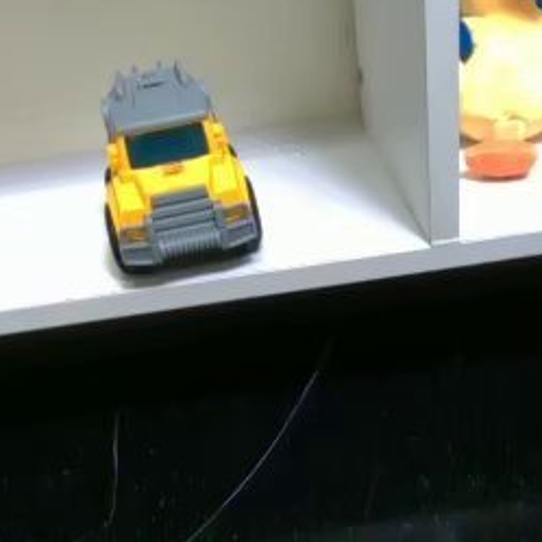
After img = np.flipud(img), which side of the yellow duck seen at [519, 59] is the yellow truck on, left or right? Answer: left
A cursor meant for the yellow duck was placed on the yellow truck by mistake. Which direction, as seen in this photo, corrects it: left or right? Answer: right
